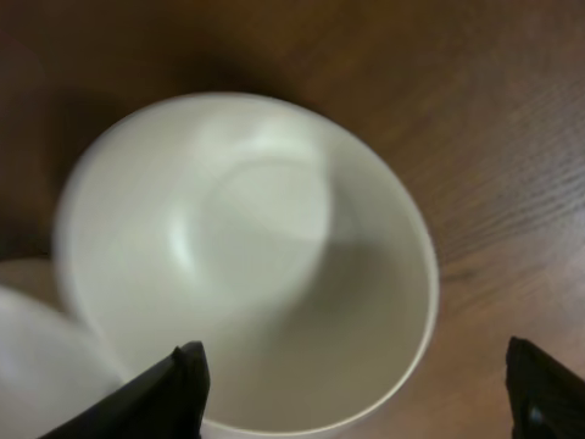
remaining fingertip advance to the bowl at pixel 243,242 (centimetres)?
13.8
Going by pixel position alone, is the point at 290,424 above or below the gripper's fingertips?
below
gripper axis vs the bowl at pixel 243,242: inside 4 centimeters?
no
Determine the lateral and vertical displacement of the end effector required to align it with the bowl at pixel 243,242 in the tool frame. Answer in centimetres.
left 6.3; down 4.1
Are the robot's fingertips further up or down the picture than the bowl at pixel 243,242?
down
